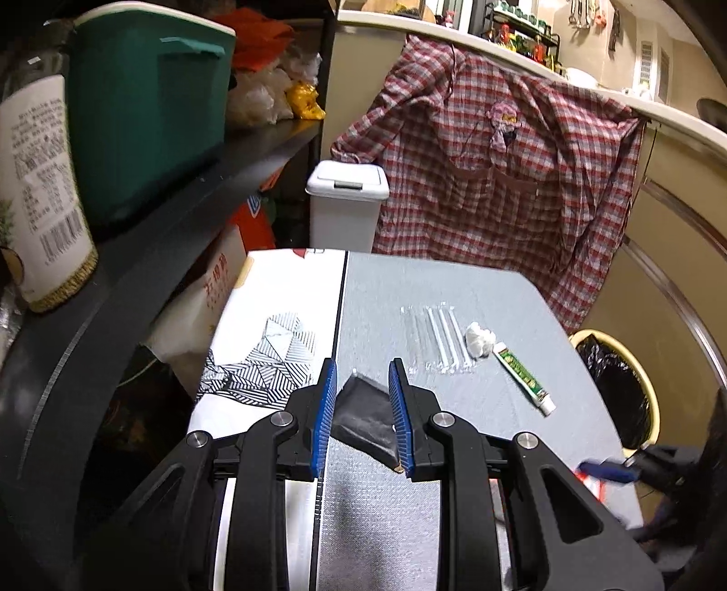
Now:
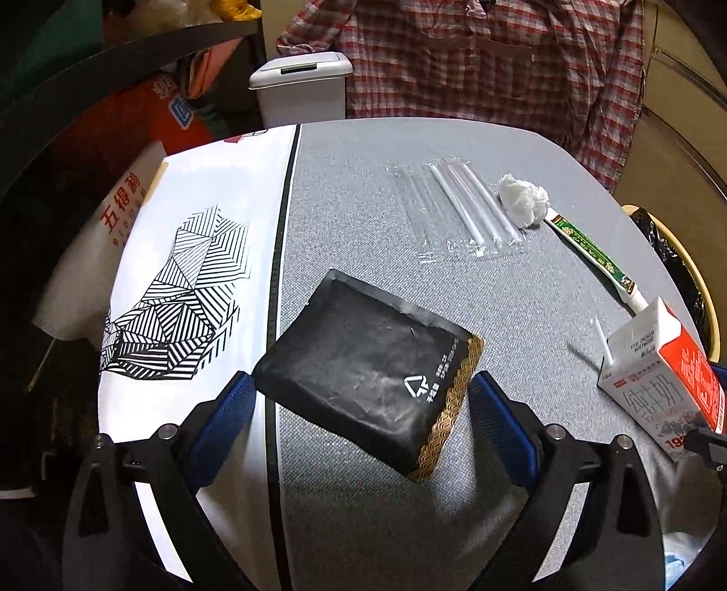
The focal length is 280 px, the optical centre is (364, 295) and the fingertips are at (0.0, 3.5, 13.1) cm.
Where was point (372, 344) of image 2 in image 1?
[376, 409]
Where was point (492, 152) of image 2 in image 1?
[472, 300]
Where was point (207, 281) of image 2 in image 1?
[292, 359]
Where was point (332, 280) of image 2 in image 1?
[355, 376]
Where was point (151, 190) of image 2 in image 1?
[242, 278]
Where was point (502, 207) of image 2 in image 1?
[465, 344]
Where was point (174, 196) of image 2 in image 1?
[260, 290]
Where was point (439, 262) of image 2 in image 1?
[419, 373]
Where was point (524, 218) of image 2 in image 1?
[476, 352]
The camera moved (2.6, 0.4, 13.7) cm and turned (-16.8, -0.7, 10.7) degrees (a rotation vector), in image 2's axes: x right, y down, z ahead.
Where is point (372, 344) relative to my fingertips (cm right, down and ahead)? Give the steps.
In image 1: (376, 409)
Lens distortion: too large to triangulate
Depth by eye ≈ 12.4 cm
Right of the camera = (x - centre x) × depth / focal length = (372 - 364) × 12.4 / 280 = 0.4 cm
Down from the camera = (y - centre y) × depth / focal length = (344 - 295) × 12.4 / 280 = 2.2 cm
Offset = (right, down, depth) - fingertips = (0.4, 2.2, 12.4) - (0.0, 3.5, 13.1) = (0.4, -1.3, -0.7) cm
If I closed now, would that point be between the fingertips? maybe
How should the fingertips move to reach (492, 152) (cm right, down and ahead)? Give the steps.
In image 1: (472, 300)
Lens distortion: too large to triangulate
Depth by eye ≈ 23.3 cm
Right of the camera ≈ 12.8 cm
Down from the camera ≈ -14.3 cm
Offset = (right, down, depth) - fingertips = (12.8, -14.3, 23.3) - (0.0, 3.5, 13.1) = (12.8, -17.8, 10.2) cm
If I closed now, would that point be between the fingertips? no
